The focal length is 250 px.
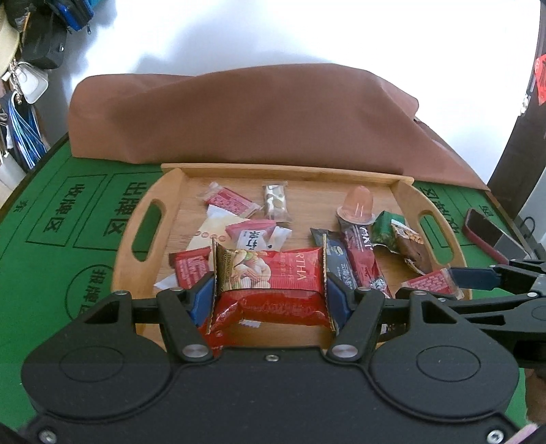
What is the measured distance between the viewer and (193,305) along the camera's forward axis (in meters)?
0.102

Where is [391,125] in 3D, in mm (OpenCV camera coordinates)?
(216, -165, 408)

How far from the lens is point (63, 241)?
10.03 inches

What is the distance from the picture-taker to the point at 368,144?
1.293 ft

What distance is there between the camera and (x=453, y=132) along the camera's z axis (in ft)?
2.853

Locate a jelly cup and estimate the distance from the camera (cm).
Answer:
[357, 205], 28.7 cm

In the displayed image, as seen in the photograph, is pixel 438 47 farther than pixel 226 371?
Yes

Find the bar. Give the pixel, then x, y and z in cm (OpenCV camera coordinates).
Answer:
(428, 282), at (13.7, 5.8, 18.7)

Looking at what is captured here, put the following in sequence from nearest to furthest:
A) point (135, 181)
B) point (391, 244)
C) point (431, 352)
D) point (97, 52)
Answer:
point (431, 352) < point (391, 244) < point (135, 181) < point (97, 52)

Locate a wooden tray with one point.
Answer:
(137,260)

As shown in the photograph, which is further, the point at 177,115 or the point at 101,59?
the point at 101,59

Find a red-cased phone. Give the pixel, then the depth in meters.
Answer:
(485, 236), 0.294 meters

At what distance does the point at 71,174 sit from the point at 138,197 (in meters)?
0.194

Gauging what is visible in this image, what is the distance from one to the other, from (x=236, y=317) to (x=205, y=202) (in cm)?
19.8

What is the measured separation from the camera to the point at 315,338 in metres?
0.194

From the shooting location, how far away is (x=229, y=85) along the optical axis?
0.366 metres

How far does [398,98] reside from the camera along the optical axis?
19.77 inches

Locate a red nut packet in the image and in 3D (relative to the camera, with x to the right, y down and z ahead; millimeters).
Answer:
(273, 280), at (1, 34, 133)

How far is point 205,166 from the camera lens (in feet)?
1.111

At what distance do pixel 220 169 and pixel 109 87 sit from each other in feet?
0.938

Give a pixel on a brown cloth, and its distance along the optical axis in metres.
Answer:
[259,113], 0.380 metres

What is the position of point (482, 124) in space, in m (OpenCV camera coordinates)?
(0.981, -0.425, 0.824)

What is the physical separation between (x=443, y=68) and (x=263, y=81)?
31.80 inches
